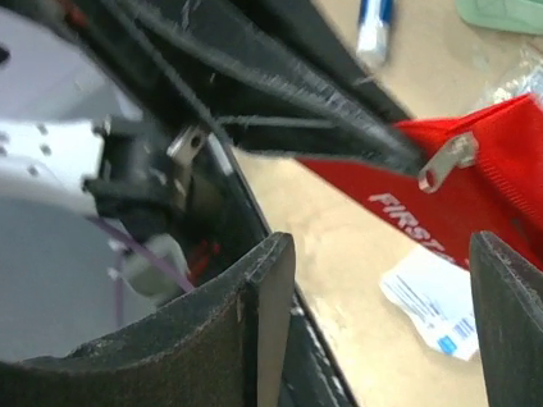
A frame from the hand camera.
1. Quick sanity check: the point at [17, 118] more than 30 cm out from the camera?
Yes
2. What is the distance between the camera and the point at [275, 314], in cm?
Roughly 12.5 cm
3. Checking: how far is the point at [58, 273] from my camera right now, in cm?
Roughly 65.5 cm
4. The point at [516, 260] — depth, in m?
Roughly 0.111 m
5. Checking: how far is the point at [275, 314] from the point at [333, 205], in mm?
Roughly 405 mm
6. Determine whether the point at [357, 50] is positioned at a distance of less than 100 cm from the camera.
Yes
